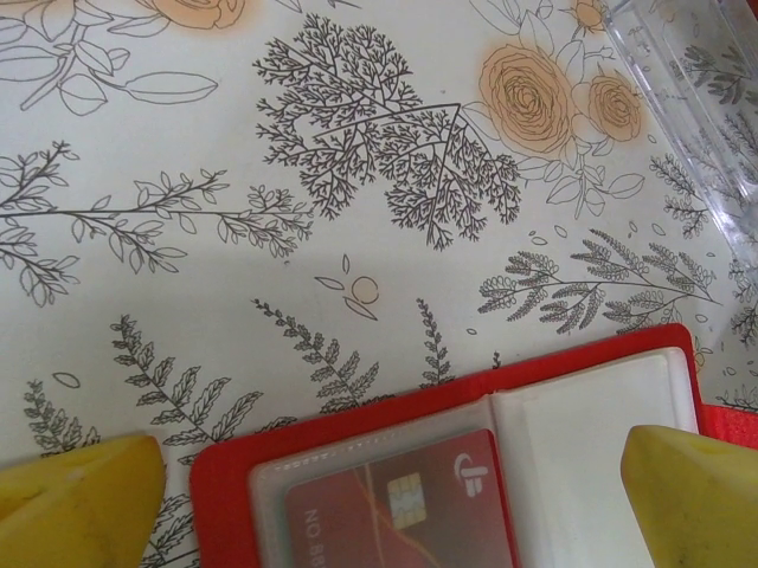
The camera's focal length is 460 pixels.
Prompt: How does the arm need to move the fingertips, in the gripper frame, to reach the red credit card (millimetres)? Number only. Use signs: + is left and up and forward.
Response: (-8, -29, 10)

